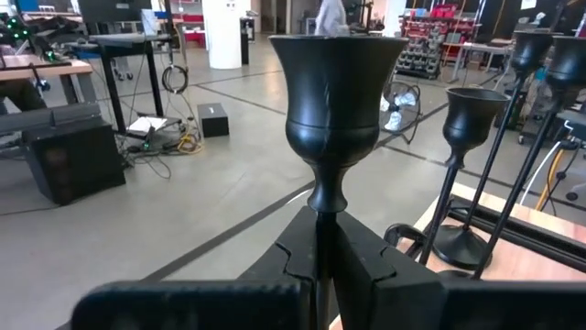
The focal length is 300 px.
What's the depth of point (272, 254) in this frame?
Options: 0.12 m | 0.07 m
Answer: 0.07 m
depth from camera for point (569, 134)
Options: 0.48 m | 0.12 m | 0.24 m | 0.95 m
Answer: 0.95 m
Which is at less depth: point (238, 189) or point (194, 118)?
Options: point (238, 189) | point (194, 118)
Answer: point (238, 189)
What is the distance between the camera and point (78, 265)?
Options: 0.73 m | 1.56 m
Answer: 1.56 m
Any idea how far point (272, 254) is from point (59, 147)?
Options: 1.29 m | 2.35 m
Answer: 2.35 m
